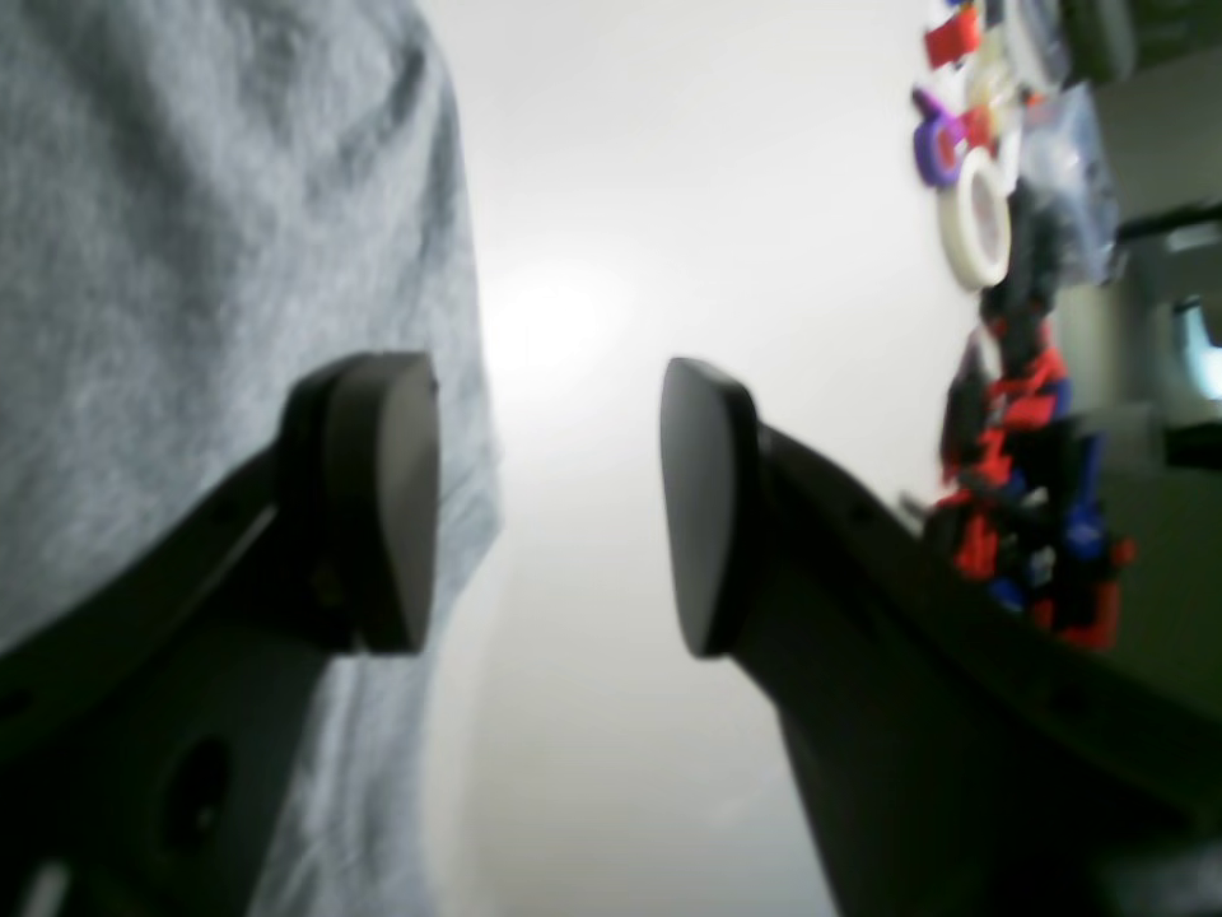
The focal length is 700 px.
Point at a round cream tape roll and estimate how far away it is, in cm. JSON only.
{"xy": [973, 205], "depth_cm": 61.0}
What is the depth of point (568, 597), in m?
0.28
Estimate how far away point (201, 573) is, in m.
0.07
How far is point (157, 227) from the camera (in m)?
0.18
